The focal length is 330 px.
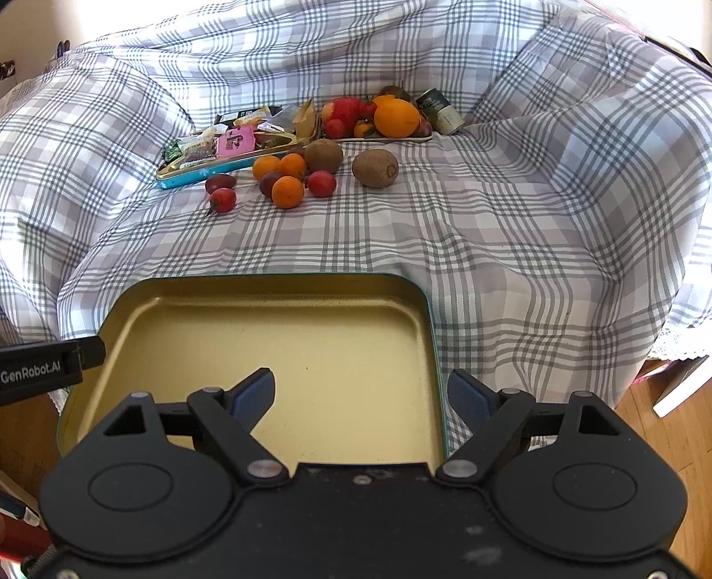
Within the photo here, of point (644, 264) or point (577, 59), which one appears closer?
point (644, 264)

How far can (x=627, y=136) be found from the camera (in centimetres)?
22.0

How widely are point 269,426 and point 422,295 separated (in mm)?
158

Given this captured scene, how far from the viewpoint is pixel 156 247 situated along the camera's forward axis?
14.23 inches

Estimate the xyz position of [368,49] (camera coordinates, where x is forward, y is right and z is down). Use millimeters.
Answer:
(508, 7, -466)

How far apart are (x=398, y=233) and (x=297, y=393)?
18.7cm

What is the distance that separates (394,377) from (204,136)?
1.718 feet

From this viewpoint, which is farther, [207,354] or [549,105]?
[549,105]

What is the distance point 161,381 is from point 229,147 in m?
0.40

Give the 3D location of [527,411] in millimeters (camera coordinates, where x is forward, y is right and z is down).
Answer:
(76, 43, 30)

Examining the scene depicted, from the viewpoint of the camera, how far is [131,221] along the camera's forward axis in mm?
417

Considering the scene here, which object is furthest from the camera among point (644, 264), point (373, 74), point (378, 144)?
point (373, 74)

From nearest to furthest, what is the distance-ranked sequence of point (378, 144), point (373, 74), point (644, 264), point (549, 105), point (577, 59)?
1. point (644, 264)
2. point (577, 59)
3. point (549, 105)
4. point (378, 144)
5. point (373, 74)

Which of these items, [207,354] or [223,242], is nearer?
[207,354]

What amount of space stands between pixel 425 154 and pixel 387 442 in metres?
0.42

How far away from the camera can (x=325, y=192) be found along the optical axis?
0.39 m

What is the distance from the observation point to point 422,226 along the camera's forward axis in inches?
13.57

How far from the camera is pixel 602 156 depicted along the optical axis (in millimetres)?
267

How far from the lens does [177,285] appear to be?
0.979 feet

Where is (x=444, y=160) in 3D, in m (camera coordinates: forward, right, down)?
(0.458, 0.119, -0.200)

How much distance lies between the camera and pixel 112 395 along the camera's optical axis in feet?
0.77

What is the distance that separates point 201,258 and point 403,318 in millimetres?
230

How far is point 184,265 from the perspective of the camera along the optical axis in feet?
1.09
